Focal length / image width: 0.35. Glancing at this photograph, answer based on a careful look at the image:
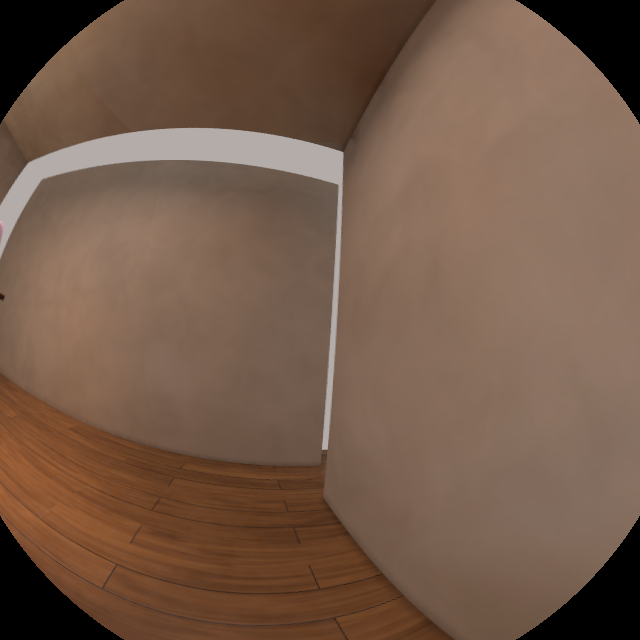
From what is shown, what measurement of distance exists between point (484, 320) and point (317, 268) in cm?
158.8

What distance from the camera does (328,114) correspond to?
1.28 meters

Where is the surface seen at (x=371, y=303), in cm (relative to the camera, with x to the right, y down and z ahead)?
(20.7, -6.6, 89.0)

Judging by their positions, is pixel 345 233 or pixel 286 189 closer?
pixel 345 233

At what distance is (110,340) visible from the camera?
47.98 inches

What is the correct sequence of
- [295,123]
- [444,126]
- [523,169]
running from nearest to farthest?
[523,169], [444,126], [295,123]

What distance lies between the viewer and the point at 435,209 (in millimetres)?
551

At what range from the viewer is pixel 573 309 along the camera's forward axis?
0.19 m

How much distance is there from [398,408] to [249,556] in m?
0.76

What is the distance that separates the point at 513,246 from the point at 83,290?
259.5 centimetres

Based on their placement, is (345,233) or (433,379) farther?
(345,233)

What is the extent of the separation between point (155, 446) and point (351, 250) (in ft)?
6.24

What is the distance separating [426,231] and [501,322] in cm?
37.2

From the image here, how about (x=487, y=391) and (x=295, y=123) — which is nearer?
(x=487, y=391)

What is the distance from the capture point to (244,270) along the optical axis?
1676 mm

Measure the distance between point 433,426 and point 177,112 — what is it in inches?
103.51

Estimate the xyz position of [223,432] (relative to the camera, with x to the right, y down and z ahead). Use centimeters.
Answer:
(-68.2, 79.5, 136.3)

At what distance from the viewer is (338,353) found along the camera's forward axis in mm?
1160

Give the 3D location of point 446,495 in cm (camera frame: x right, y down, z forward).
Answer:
(28.8, 39.9, 34.7)

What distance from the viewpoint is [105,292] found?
1.26 m

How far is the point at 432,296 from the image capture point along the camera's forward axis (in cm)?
55.1

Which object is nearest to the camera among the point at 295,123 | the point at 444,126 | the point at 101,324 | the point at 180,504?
the point at 444,126

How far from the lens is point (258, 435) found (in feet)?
4.70
